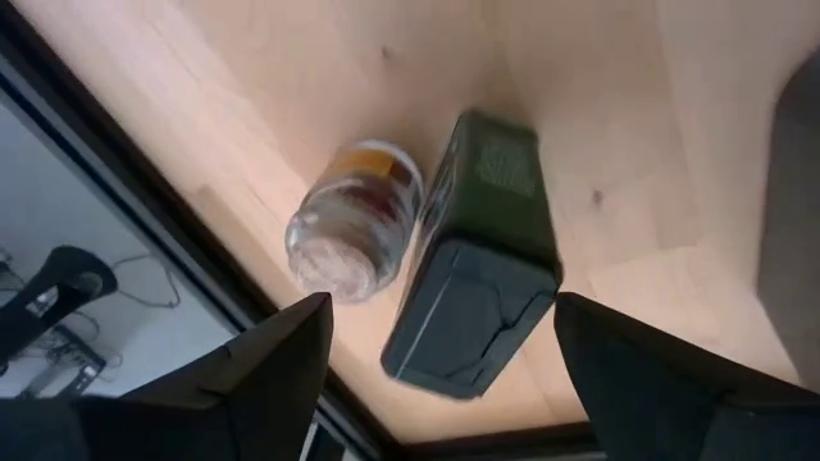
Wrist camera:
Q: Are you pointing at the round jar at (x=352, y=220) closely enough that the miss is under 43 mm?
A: yes
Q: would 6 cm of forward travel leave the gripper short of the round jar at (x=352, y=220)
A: no
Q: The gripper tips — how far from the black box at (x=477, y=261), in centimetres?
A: Distance is 2.2 cm.
